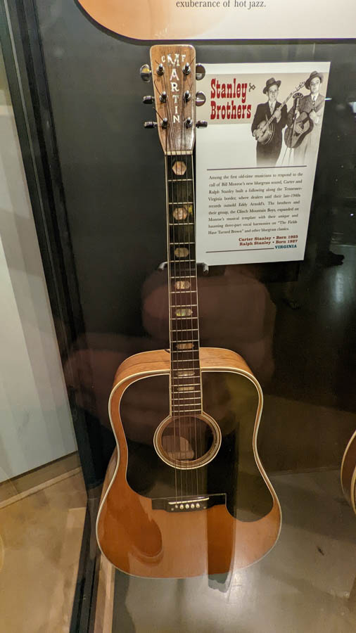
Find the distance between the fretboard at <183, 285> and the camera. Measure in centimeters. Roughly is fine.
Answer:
82 centimeters.
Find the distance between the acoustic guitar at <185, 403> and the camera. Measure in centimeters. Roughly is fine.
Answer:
85 centimeters.
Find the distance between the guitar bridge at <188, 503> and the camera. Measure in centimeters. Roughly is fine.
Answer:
89 centimeters.
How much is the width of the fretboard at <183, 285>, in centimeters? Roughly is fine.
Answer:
5 centimeters.
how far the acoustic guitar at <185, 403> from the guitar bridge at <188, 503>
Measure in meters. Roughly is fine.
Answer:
0.21 meters.
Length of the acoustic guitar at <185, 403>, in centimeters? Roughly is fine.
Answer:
103 centimeters.
